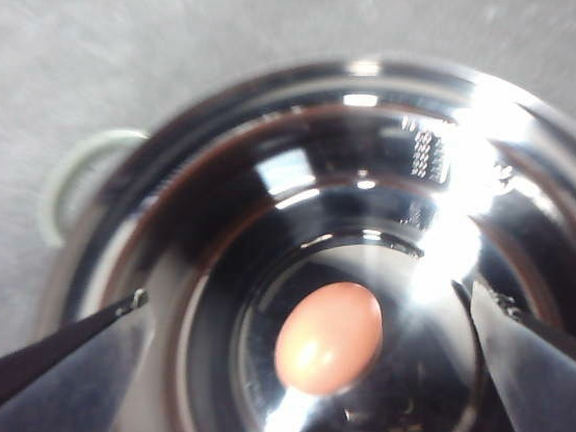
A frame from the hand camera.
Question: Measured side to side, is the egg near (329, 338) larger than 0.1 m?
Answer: nope

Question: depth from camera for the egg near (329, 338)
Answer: That's 8.2 in.

